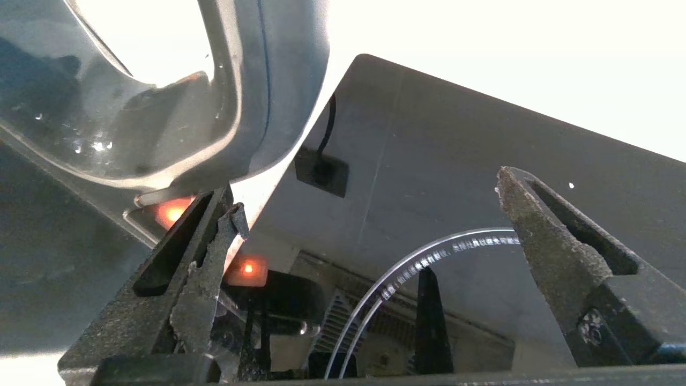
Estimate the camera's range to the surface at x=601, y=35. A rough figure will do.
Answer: 19 centimetres
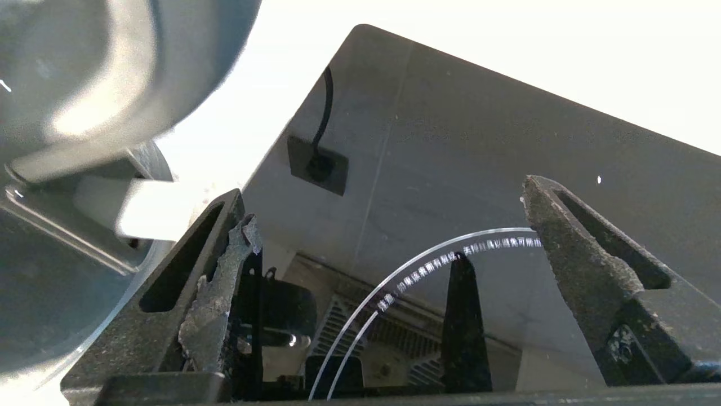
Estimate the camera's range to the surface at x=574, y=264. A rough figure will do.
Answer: 9 centimetres
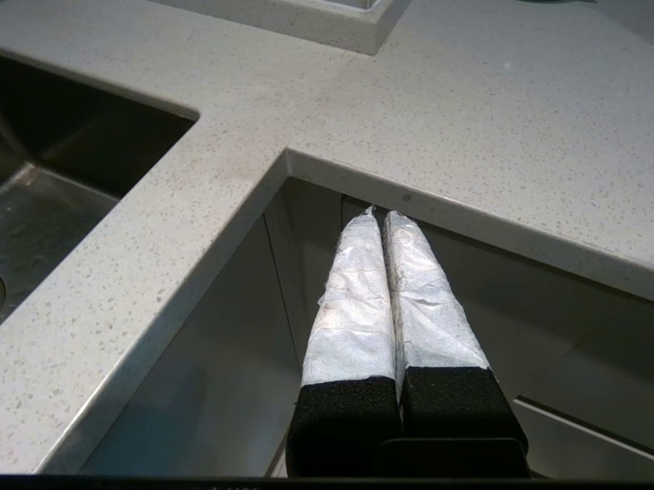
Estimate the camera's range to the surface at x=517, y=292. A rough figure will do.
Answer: 47 centimetres
